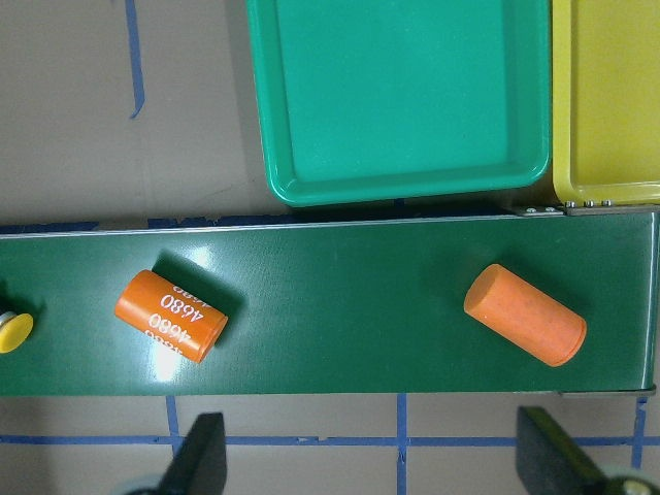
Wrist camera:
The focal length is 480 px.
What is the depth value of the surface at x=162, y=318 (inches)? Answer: Around 15.4 in
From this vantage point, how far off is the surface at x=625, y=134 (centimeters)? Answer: Around 42.8 cm
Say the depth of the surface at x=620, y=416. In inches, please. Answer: Around 18.9 in
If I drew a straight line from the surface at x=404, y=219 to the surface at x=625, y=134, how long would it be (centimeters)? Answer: Around 22.1 cm
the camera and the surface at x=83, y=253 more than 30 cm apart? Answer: Yes
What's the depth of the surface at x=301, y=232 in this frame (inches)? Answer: Around 15.6 in
